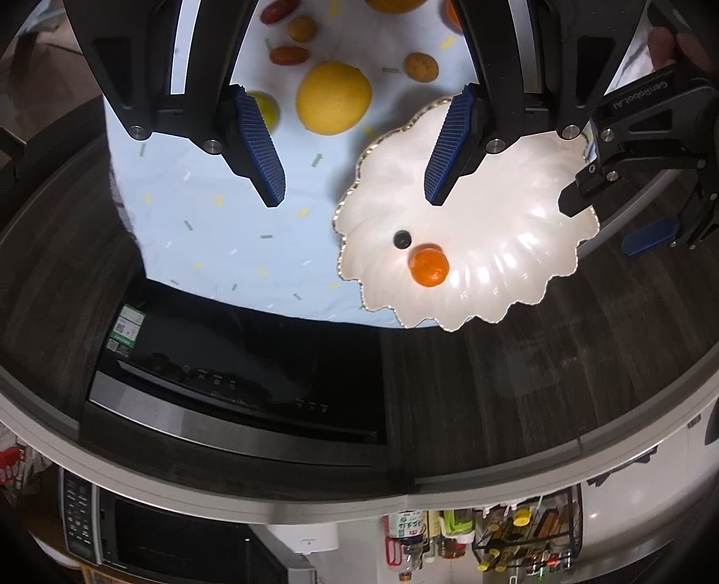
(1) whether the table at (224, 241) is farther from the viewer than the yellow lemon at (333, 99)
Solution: Yes.
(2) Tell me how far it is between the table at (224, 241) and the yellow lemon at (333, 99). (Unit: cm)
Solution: 22.4 cm.
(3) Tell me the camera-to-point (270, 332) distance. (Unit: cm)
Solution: 51.7 cm.
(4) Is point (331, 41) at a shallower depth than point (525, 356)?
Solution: Yes.
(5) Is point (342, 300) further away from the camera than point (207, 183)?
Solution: Yes.
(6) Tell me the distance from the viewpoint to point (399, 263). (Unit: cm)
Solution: 32.6 cm.
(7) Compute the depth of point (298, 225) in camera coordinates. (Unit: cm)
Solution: 30.1 cm.
